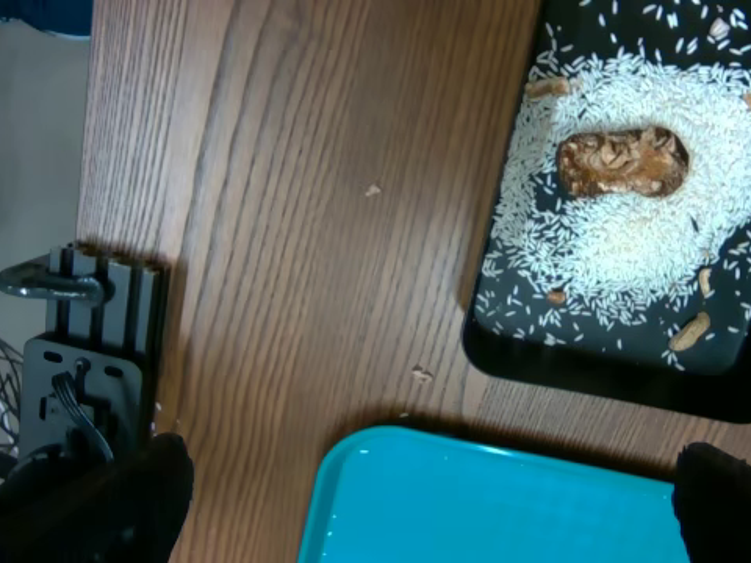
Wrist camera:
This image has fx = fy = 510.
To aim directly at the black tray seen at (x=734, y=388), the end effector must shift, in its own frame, down.
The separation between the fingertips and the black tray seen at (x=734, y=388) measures 28.1 centimeters.
